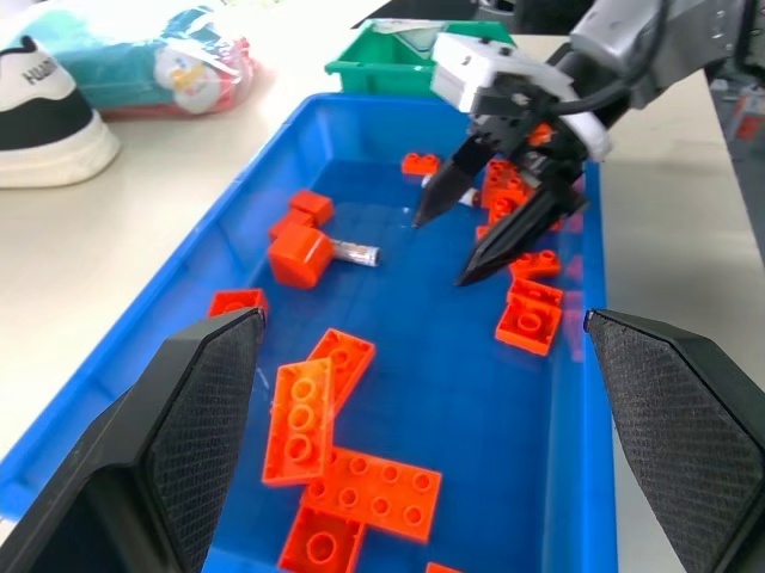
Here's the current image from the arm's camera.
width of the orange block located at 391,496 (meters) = 0.027
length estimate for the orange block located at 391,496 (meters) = 0.050
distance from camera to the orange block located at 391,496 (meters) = 0.201
